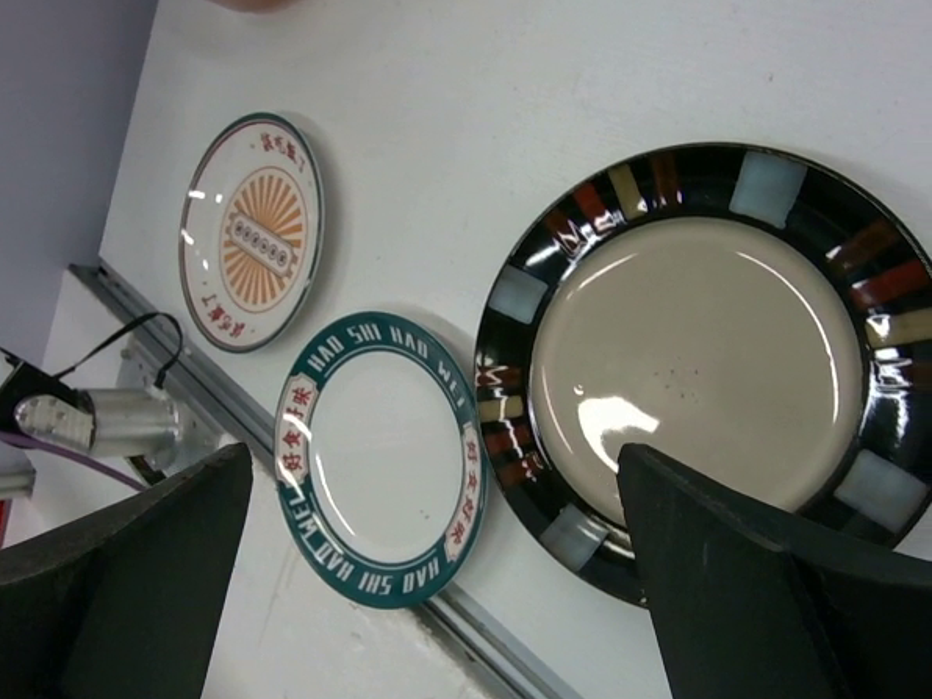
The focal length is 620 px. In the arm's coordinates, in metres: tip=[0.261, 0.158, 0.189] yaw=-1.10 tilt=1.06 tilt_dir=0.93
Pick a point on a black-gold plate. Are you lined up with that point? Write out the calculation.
Black-gold plate: at (706, 360)
Going straight down, the gripper lands at: (680, 426)
Gap right in the image ~ 0.013 m
Gap up in the image ~ 0.033 m
Image right, in the arm's axes = (cos(yaw), sin(yaw)) = (cos(-1.10), sin(-1.10)) = (0.454, -0.891)
Image up, in the arm's axes = (-sin(yaw), cos(yaw)) = (0.891, 0.454)
Move = gap right * image right + gap up * image up = 0.013 * (0.454, -0.891) + 0.033 * (0.891, 0.454) = (0.035, 0.003) m
Target = tip + move = (0.261, 0.158) + (0.035, 0.003) = (0.296, 0.161) m
Distance to move = sqrt(0.035**2 + 0.003**2) = 0.035 m
Lined up (within 0.02 m)? 0.035 >= 0.02, so no
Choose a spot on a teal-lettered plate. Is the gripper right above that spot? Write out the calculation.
Teal-lettered plate: at (385, 462)
Going straight down, the gripper lands at: (680, 426)
Gap right in the image ~ -0.202 m
Gap up in the image ~ -0.029 m
Image right, in the arm's axes = (cos(yaw), sin(yaw)) = (cos(-1.10), sin(-1.10)) = (0.454, -0.891)
Image up, in the arm's axes = (-sin(yaw), cos(yaw)) = (0.891, 0.454)
Move = gap right * image right + gap up * image up = -0.202 * (0.454, -0.891) + (-0.029) * (0.891, 0.454) = (-0.118, 0.167) m
Target = tip + move = (0.261, 0.158) + (-0.118, 0.167) = (0.143, 0.325) m
Distance to move = sqrt((-0.118)**2 + 0.167**2) = 0.204 m
Lined up (within 0.02 m)? 0.204 >= 0.02, so no
